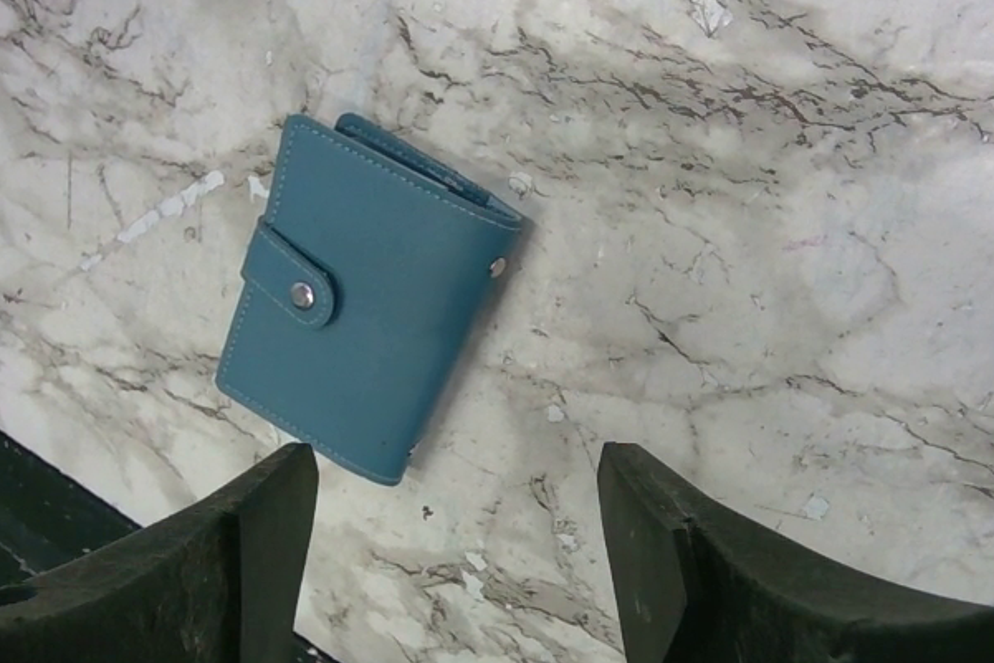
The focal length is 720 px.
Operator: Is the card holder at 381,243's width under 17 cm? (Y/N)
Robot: Y
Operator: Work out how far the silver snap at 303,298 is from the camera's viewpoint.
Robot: 23.1 cm
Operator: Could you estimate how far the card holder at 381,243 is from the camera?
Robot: 22.1 cm
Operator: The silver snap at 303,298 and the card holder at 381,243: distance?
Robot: 3.2 cm
